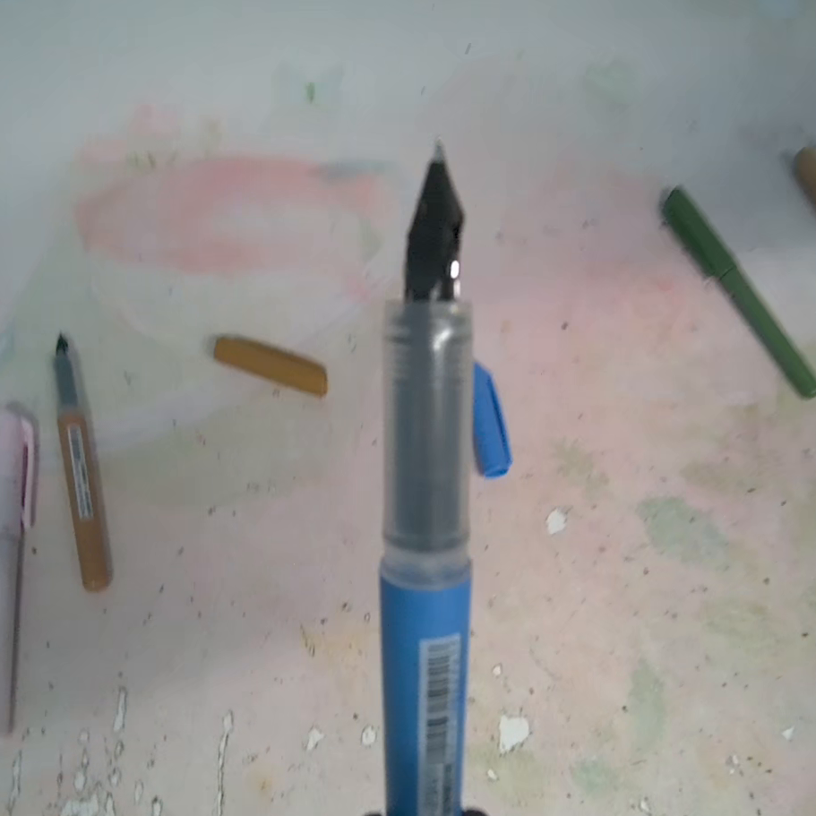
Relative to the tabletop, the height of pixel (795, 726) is 0.0 inches.
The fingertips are 6.9 inches off the tabletop.
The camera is 11.0 inches above the tabletop.
